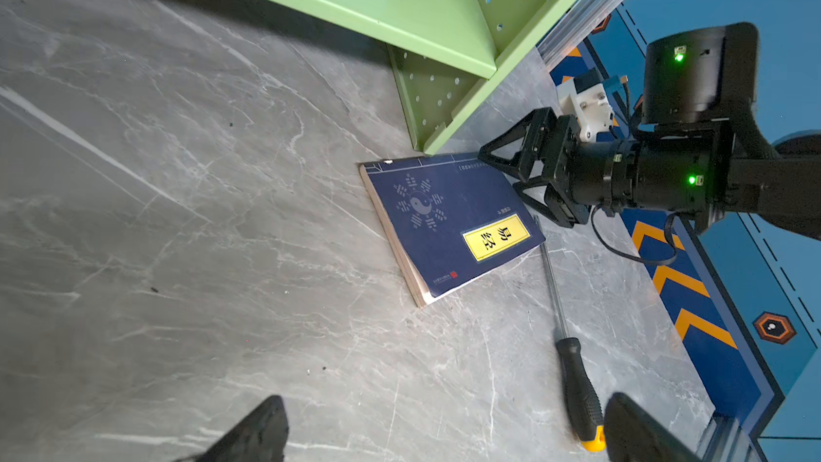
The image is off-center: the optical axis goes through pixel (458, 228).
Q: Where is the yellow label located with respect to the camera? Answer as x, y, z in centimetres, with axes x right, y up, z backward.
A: (5.8, -0.9, -36.3)
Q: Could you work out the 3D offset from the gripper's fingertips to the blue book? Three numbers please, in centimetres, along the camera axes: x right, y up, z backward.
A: (1.1, 5.4, -24.0)
